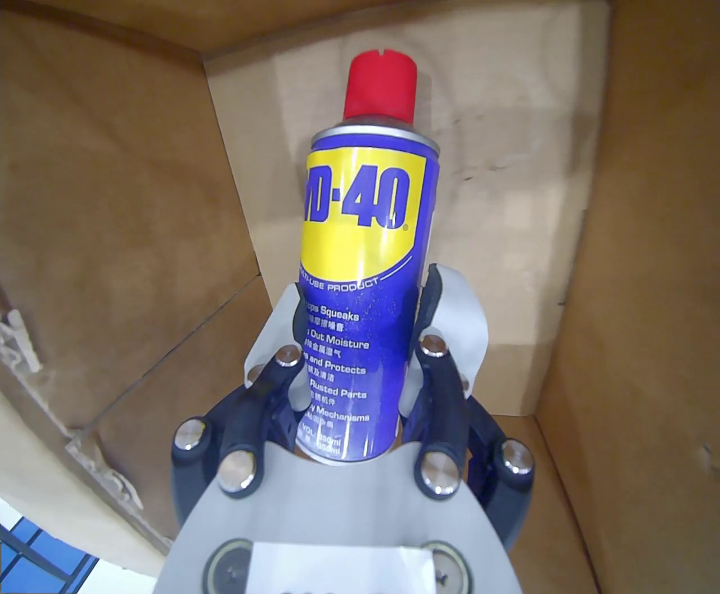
### Find the real distance, not the image one, between the point at (141,163) and the cardboard box at (113,225).
Options: 3 cm | 2 cm
3 cm

### What's the length of the vector from the point at (100,369) to the spray can at (365,253)?
Options: 22 cm | 11 cm
11 cm

### How far is the point at (320,352) to the point at (373,414)?
Options: 2 cm | 6 cm | 1 cm | 4 cm
4 cm

### How far away from the viewer does the point at (373,414) sit?
Options: 3 cm | 6 cm | 11 cm
11 cm

### What's the camera depth reading for the cardboard box at (113,225)?
Options: 7 cm | 17 cm | 11 cm
11 cm

### Is the spray can at (365,253) nearer than 20 cm to the camera or not?
Options: Yes | No
Yes

### The point at (320,352) or the point at (217,47): which one is farther away from the camera?
Options: the point at (217,47) | the point at (320,352)
the point at (217,47)

### Is the point at (142,112) more remote from the camera than the point at (267,149)?
Options: No | Yes
No

